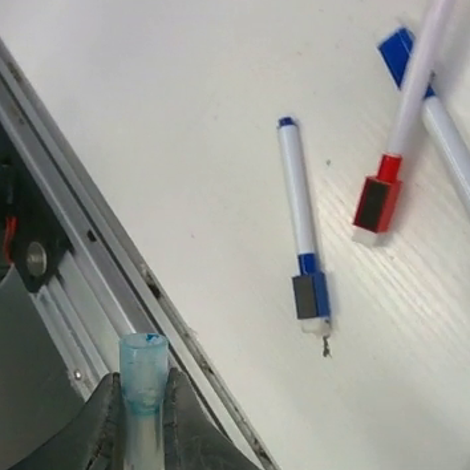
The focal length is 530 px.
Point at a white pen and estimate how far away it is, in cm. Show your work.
Pixel: (311, 282)
Edge pixels: (289, 118), (315, 332)
Apparent size = sqrt((315 - 289)^2 + (332 - 118)^2) = 216 px
True size ≈ 11.1 cm
Depth = focal length * true size / apparent size = 530 * 11.1 / 216 = 27.2 cm
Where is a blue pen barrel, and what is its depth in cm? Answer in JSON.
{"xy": [142, 351], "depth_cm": 14.3}
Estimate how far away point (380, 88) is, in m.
0.237
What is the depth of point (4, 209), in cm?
45.1
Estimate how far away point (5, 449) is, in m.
0.533
